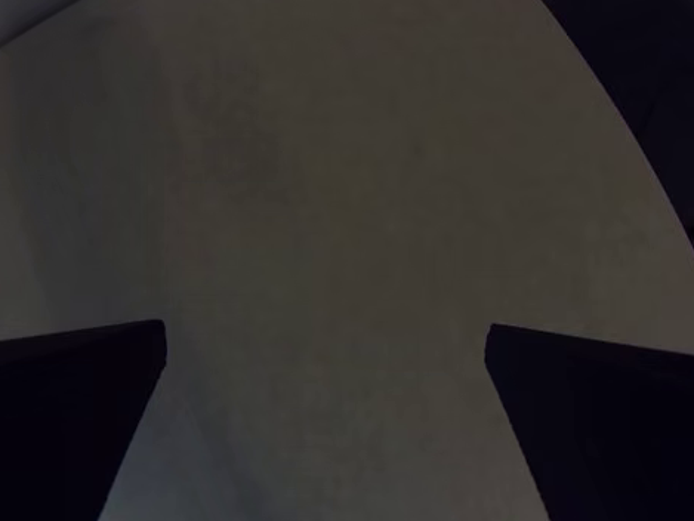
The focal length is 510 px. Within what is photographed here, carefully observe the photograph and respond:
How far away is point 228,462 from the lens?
275mm

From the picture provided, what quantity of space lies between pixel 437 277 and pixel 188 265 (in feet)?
0.481

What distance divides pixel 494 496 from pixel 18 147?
1.310 ft

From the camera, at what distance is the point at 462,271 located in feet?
0.948

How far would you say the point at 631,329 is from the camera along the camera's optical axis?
277mm

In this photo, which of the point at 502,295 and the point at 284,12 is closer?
the point at 502,295

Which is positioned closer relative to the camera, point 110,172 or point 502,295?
point 502,295

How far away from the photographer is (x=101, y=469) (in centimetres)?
7.8

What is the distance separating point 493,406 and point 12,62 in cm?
43.6

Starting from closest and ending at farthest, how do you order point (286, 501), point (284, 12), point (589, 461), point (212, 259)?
point (589, 461) < point (286, 501) < point (212, 259) < point (284, 12)

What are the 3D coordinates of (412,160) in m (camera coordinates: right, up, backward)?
(0.040, 0.060, -0.302)

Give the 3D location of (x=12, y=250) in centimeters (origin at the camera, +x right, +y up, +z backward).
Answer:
(-23.3, 0.1, -30.1)

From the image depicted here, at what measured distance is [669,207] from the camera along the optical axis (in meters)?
0.288

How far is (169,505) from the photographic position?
270mm

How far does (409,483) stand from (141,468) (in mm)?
159

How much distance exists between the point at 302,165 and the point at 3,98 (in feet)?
0.844

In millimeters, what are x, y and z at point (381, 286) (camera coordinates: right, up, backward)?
(19, -15, -290)

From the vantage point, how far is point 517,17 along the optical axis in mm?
317

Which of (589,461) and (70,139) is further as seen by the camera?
(70,139)

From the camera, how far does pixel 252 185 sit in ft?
0.996

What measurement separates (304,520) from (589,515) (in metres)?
0.232

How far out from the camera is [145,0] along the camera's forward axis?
0.332 metres

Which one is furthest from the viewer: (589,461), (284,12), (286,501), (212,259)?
(284,12)
